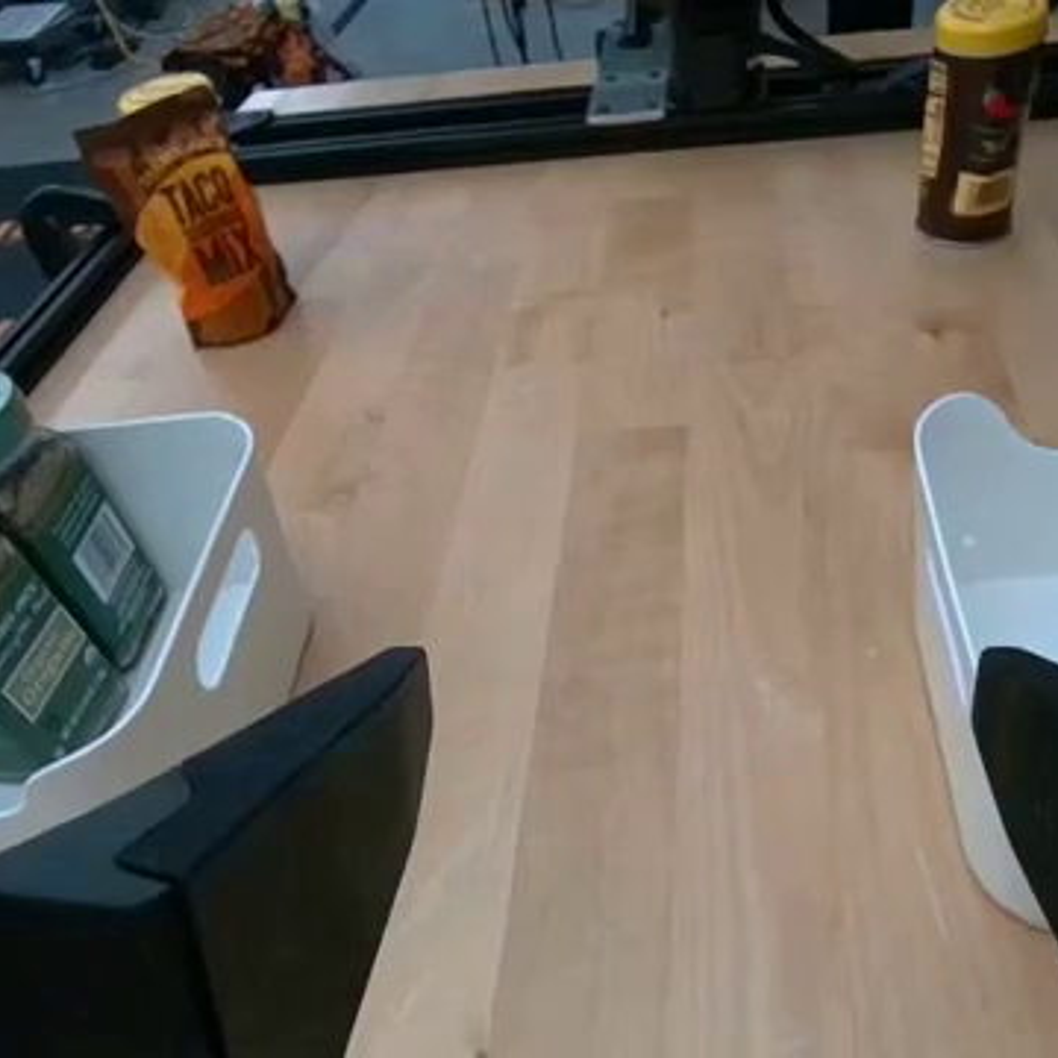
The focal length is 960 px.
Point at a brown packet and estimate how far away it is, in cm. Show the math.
Position in the image: (157, 157)
Opposite edges: (141, 245), (253, 199)
Apparent size = sqrt((253 - 141)^2 + (245 - 199)^2) = 121 px
Real size ≈ 5.8 cm
Distance from the camera = focal length * real size / apparent size = 960 * 5.8 / 121 = 46.0 cm
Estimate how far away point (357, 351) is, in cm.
49.0
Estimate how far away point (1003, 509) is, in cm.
30.5
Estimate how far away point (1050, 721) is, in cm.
9.0
